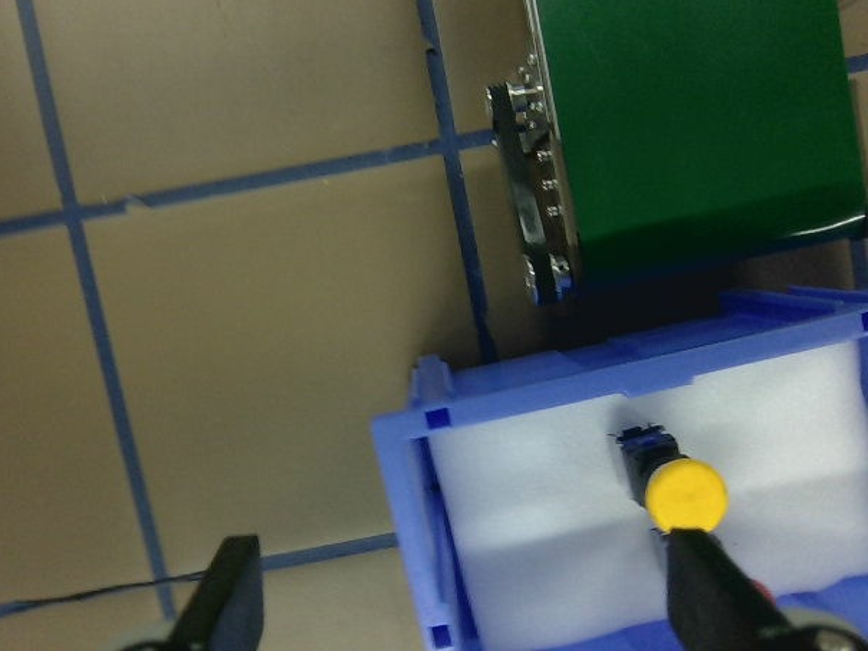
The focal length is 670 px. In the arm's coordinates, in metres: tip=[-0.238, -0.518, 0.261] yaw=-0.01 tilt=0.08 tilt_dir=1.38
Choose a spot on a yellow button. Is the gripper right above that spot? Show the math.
Yellow button: at (687, 493)
Spot straight below the gripper: (436, 429)
Offset right in the image ~ 0.134 m
Offset up in the image ~ -0.050 m
Image right, in the arm's axes = (cos(yaw), sin(yaw)) = (cos(-0.01), sin(-0.01)) = (1.000, -0.010)
Image up, in the arm's axes = (-sin(yaw), cos(yaw)) = (0.010, 1.000)
Move = offset right * image right + offset up * image up = 0.134 * (1.000, -0.010) + (-0.050) * (0.010, 1.000) = (0.134, -0.051) m
New position = tip + move = (-0.238, -0.518) + (0.134, -0.051) = (-0.104, -0.569) m
Length of the move = sqrt(0.134**2 + (-0.051)**2) = 0.143 m
Lined up (within 0.02 m)? 0.143 >= 0.02, so no
